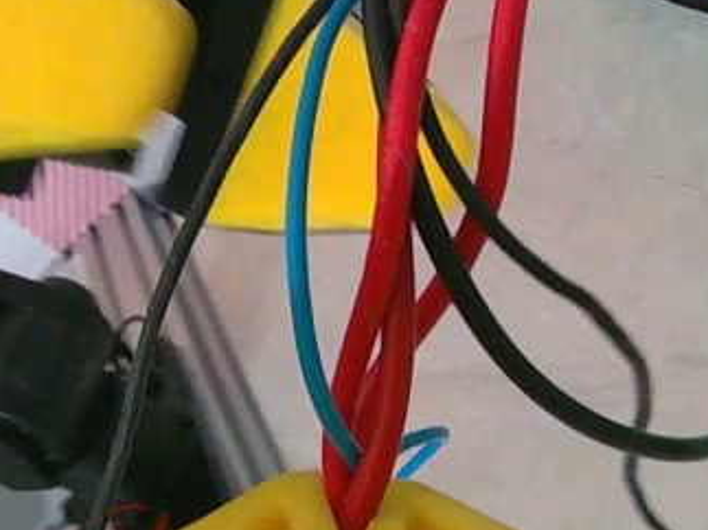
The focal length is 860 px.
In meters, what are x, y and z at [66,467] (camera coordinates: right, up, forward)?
(-0.137, -0.096, 0.414)

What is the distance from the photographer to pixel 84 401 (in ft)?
1.325

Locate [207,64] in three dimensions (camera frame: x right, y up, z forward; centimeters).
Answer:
(-3.2, 4.4, 18.7)

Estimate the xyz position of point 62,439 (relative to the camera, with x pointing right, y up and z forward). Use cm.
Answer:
(-13.2, -7.8, 39.2)

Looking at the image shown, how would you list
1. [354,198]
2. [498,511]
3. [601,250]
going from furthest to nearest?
1. [601,250]
2. [498,511]
3. [354,198]

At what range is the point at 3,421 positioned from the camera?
38.0cm

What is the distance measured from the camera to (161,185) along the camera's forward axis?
190 mm

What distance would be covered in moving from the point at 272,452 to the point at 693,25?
1.029 ft

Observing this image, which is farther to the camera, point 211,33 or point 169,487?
point 169,487

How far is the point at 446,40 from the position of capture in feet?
1.904

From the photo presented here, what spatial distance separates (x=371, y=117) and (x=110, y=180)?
600mm

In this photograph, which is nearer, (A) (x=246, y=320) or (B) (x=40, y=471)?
(B) (x=40, y=471)

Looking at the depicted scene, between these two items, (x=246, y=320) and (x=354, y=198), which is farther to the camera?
(x=246, y=320)

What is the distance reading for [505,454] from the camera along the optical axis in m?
0.369

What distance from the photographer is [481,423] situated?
0.385m

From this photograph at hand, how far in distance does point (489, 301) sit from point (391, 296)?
0.344 meters

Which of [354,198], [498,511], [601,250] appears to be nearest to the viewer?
[354,198]

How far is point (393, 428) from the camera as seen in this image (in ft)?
0.274

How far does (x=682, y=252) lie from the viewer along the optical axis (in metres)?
0.374

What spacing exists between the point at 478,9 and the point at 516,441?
32.7cm

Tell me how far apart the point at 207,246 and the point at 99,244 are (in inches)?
5.84

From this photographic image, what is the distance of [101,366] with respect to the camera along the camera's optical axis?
418 millimetres

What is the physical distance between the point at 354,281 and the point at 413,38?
410 mm
